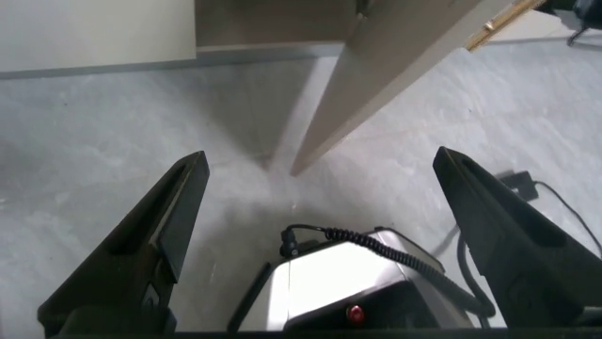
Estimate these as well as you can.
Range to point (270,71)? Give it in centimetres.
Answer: 82.1 cm.
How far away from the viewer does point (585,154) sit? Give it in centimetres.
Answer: It's roughly 110.2 cm from the lens.
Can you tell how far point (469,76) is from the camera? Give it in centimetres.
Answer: I'd say 101.2 cm.
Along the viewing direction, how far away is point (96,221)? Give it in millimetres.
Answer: It's 637 mm away.
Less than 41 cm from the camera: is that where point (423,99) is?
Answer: Nope
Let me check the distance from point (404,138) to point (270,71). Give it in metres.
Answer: Estimated: 0.434 m.
